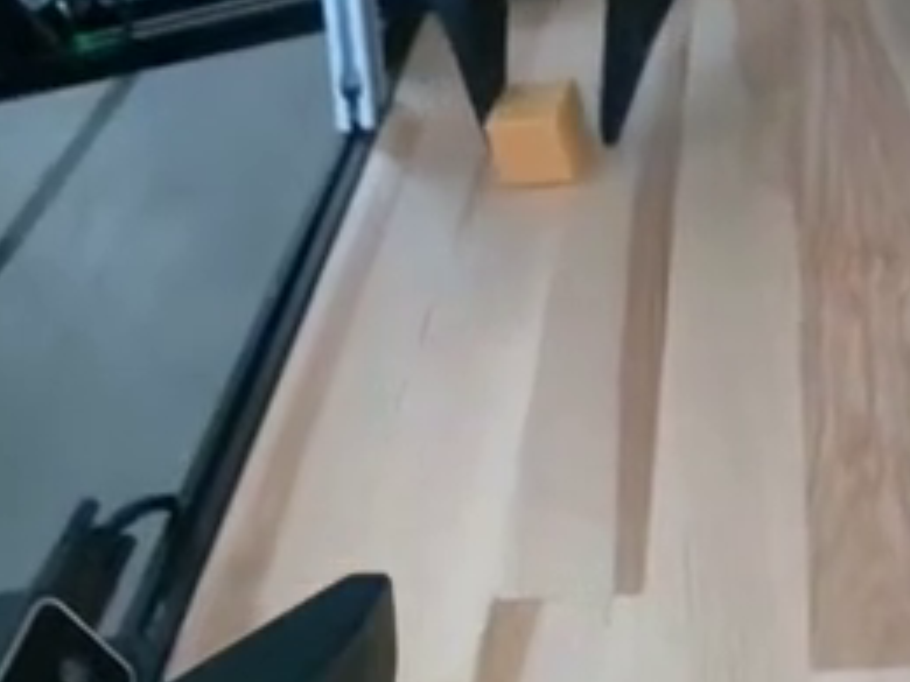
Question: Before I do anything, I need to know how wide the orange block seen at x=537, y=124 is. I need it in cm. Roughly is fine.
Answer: 4

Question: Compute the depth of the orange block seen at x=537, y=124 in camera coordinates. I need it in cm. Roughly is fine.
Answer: 43

